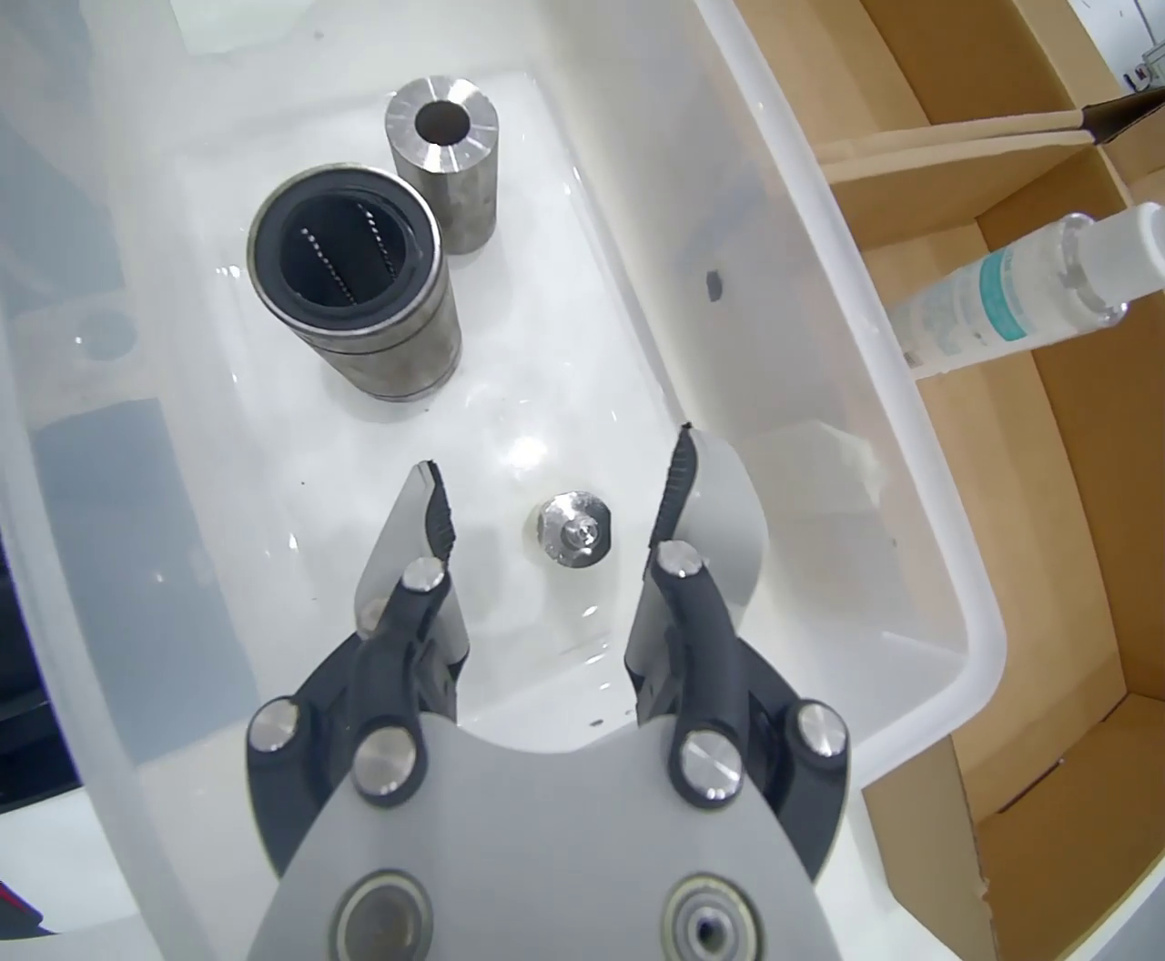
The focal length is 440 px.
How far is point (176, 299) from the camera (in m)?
0.174
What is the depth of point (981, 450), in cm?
21.6
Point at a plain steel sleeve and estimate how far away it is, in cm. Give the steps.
Pixel: (446, 165)
Endpoints: (395, 165), (497, 165)
Size in pixels = 497 − 395 = 102 px
Actual size ≈ 3.5 cm
Depth = focal length × actual size ÷ size in pixels = 440 × 3.5 ÷ 102 = 15.1 cm
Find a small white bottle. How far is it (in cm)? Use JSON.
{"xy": [1020, 293], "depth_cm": 12.9}
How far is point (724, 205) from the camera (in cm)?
13.2
